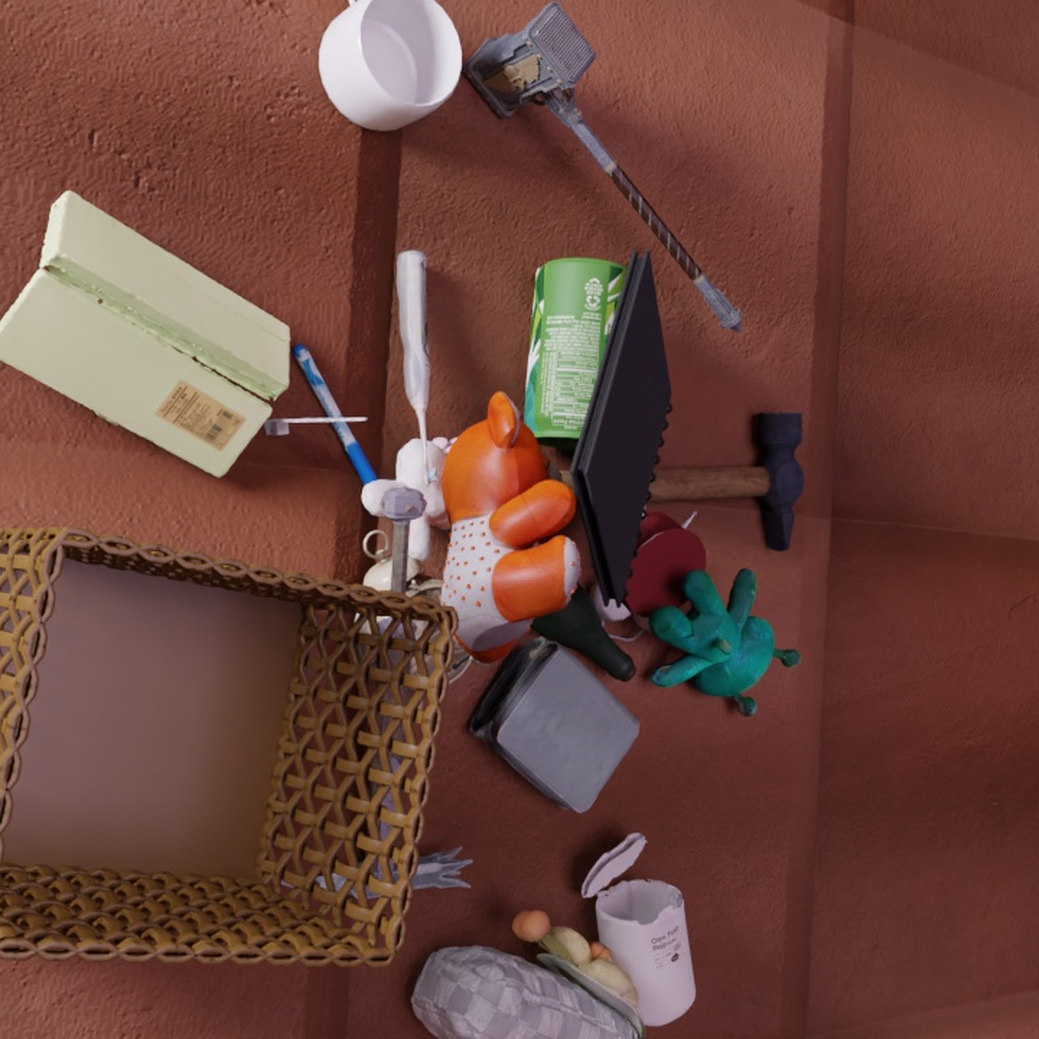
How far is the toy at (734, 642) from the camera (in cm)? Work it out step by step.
Edges: (663, 665), (797, 664)
Actual size parallel to the image plane ≈ 11.7 cm
Apparent size = √((797 − 663)² + (665 − 664)²) = 134 px
Focal length ≈ 1320 px
Distance = focal length × actual size / apparent size = 1320 × 11.7 / 134 = 115.3 cm
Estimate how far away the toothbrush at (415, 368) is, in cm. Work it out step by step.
Edges: (413, 249), (422, 460)
Actual size parallel to the image plane ≈ 16.1 cm
Apparent size = √((422 − 413)² + (460 − 249)²) = 211 px
Distance = focal length × actual size / apparent size = 1320 × 16.1 / 211 = 100.7 cm
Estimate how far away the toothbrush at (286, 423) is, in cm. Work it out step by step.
Edges: (262, 426), (366, 422)
Actual size parallel to the image plane ≈ 7.0 cm
Apparent size = √((366 − 262)² + (426 − 422)²) = 104 px
Distance = focal length × actual size / apparent size = 1320 × 7.0 / 104 = 88.8 cm
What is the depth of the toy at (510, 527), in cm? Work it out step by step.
Edges: (501, 392), (498, 660)
Actual size parallel to the image plane ≈ 19.3 cm
Apparent size = √((501 − 498)² + (660 − 392)²) = 268 px
Distance = focal length × actual size / apparent size = 1320 × 19.3 / 268 = 95.1 cm
